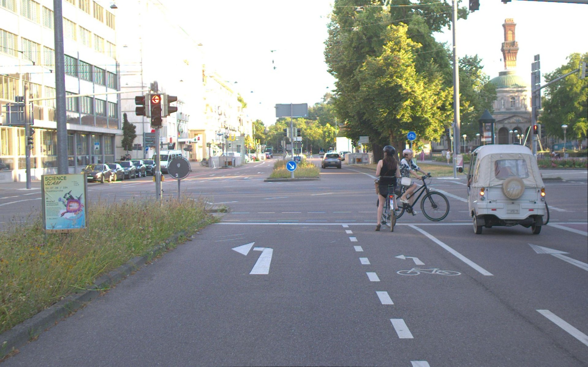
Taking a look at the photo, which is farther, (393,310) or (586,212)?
(586,212)

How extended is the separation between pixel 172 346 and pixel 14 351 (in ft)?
4.01

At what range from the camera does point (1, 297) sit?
9665 millimetres

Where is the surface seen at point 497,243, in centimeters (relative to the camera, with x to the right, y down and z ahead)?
(356, 111, 1819)

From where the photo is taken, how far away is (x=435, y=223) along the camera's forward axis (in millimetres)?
23779

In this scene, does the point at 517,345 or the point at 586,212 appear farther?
the point at 586,212

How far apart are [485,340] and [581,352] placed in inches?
31.0

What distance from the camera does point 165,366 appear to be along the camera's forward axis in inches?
300

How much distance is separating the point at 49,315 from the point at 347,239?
34.3ft

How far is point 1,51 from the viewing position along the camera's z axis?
72.2 m

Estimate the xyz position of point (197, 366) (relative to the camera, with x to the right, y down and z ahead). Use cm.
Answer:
(-69, 134, 760)

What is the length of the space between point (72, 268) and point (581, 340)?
5.20m

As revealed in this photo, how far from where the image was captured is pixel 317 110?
65.3m

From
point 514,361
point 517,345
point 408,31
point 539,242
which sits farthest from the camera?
point 408,31

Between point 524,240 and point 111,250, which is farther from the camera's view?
point 524,240

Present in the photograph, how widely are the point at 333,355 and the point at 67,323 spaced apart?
8.90ft

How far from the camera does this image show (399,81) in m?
78.6

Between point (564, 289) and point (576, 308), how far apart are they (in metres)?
1.44

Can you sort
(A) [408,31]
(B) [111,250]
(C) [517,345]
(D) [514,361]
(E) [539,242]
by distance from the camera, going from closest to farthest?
(D) [514,361]
(C) [517,345]
(B) [111,250]
(E) [539,242]
(A) [408,31]

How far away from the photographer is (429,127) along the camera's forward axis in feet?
254

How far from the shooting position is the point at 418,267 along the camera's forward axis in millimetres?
14415

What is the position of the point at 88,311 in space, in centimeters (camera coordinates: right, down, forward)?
(-196, 127, 1014)

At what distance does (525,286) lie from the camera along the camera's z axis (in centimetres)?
1235
